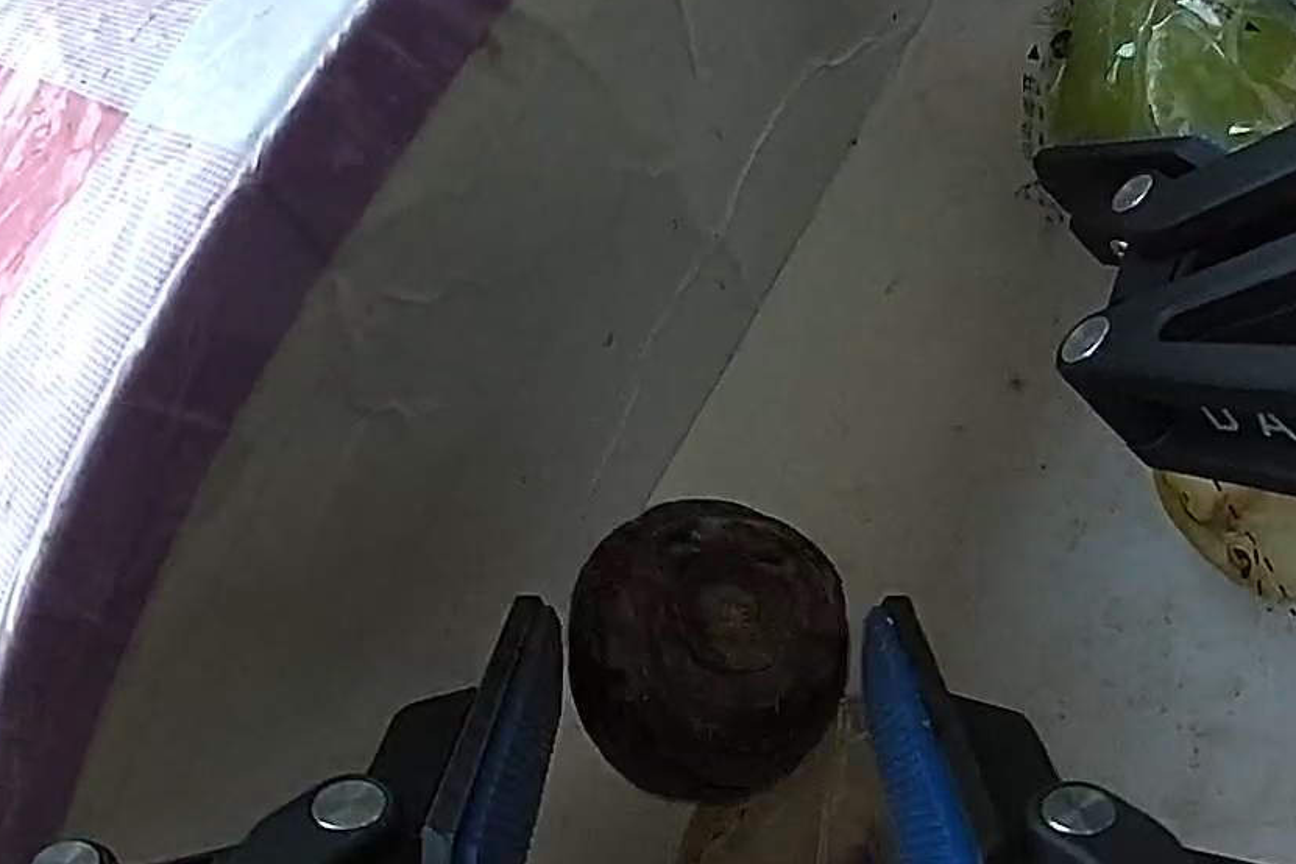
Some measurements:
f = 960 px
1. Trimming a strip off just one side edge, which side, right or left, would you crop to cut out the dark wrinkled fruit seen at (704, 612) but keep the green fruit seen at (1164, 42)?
left
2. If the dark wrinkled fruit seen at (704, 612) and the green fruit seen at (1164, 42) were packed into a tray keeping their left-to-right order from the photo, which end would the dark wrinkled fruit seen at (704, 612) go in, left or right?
left
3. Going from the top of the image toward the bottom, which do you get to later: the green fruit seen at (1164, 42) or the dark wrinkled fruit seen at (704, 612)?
the dark wrinkled fruit
